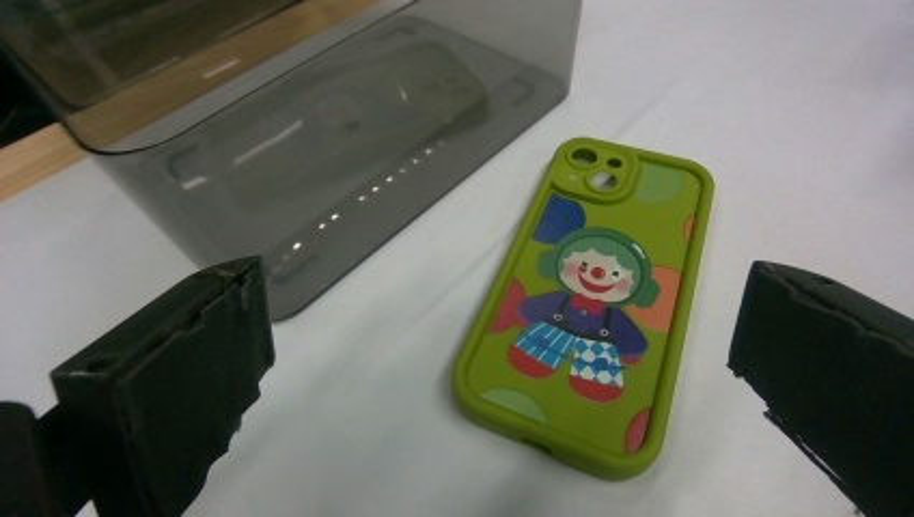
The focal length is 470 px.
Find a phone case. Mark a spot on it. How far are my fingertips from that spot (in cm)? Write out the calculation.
Where the fingertips would meet: at (496, 289), depth ~ 11.4 cm
Phone case: at (565, 367), depth ~ 16.9 cm
Ahead = object depth - fingertip depth = 16.9 - 11.4 = 5.5 cm
Right of the fingertips ~ 3.0 cm
Down from the fingertips ~ 3.2 cm
Straight-line distance = sqrt(ahead**2 + right**2 + down**2) = sqrt(5.5**2 + 3.0**2 + 3.2**2) = 7.0 cm
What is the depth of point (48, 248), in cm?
24.1
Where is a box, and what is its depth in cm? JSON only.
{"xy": [287, 119], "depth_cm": 28.7}
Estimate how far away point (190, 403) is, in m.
0.065
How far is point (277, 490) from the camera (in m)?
0.163
